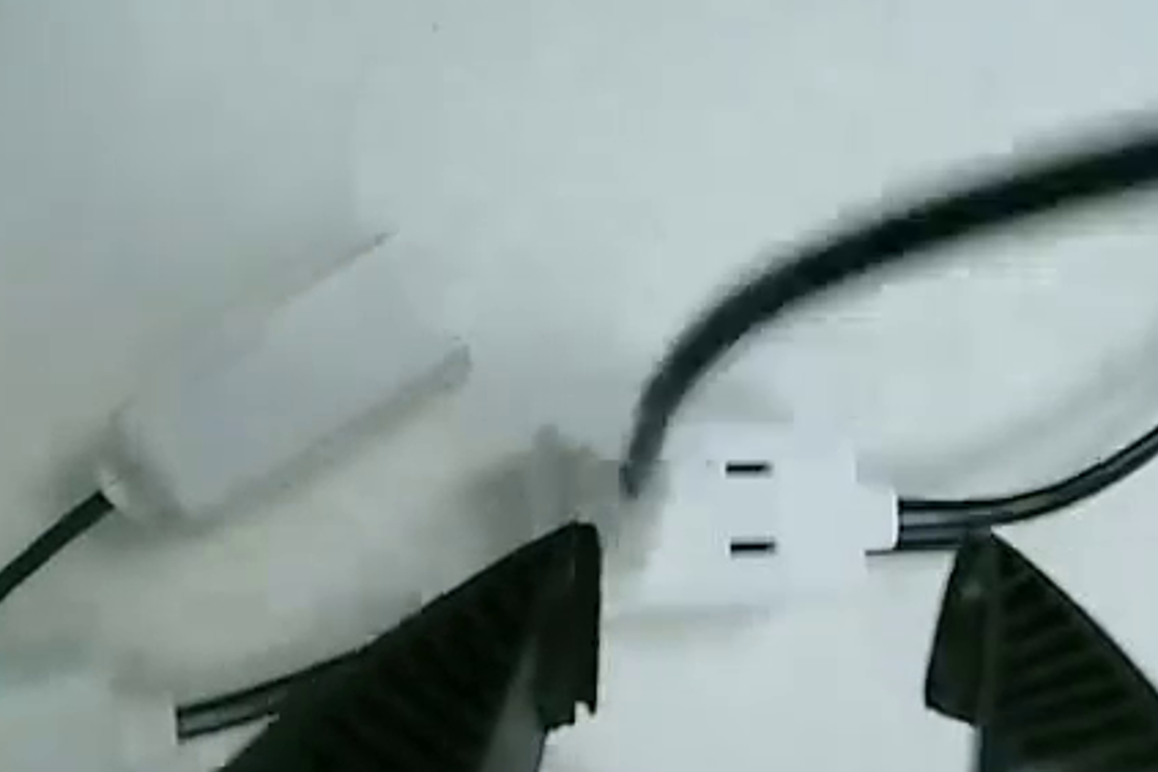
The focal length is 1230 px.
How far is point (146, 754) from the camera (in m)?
0.181
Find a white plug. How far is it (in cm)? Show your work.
Pixel: (349, 354)
Endpoints: (104, 490), (426, 309)
Span in pixels = sqrt((426 - 104)^2 + (490 - 309)^2) = 369 px
Real span: about 5.0 cm
Distance from the camera = focal length * real span / span in pixels = 1230 * 5.0 / 369 = 16.7 cm
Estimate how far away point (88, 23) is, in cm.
20.6
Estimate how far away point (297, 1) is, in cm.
21.2
